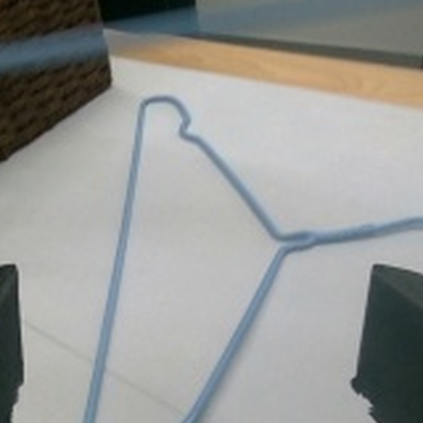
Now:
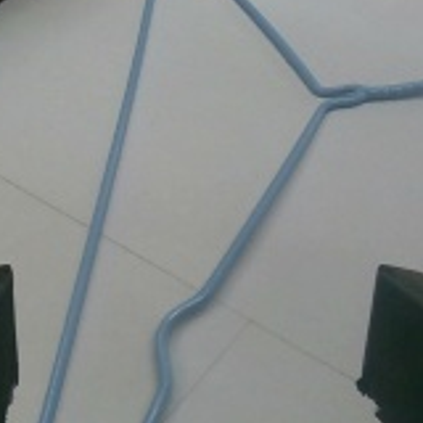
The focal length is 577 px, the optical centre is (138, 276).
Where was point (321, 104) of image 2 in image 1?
[280, 247]
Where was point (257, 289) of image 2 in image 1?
[234, 413]
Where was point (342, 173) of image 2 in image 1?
[299, 308]
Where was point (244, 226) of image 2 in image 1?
[221, 357]
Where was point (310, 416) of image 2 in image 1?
out of view
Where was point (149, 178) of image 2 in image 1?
[142, 317]
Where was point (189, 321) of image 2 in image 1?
out of view
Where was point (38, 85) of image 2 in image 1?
[45, 234]
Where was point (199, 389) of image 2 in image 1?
out of view
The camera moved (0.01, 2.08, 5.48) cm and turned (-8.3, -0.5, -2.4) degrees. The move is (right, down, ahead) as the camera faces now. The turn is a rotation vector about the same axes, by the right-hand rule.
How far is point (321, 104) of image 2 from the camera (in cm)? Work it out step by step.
Match in image 1: (280, 247)
Lens distortion: small
Corrected for the turn = (280, 247) rotated by (8.3, 0.5, 2.4) degrees = (291, 168)
Shift in y = 168 - 104 = 64 px
Pixels from centre = 168 - 276 = -108 px
Depth = (focal length * move down - pixels from centre * move ahead) / shift = (577 * 2.08 - (-108) * 5.48) / 64 = (1200.16 - (-591.84)) / 64 = 1792 / 64 = 28.0 cm
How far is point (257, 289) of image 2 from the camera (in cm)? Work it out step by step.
Match in image 1: (234, 413)
Lens distortion: small
Corrected for the turn = (234, 413) rotated by (8.3, 0.5, 2.4) degrees = (233, 331)
Shift in y = 331 - 289 = 42 px
Pixels from centre = 331 - 276 = 55 px
Depth = (focal length * move down - pixels from centre * move ahead) / shift = (577 * 2.08 - 55 * 5.48) / 42 = (1200.16 - 301.4) / 42 = 898.76 / 42 = 21.4 cm
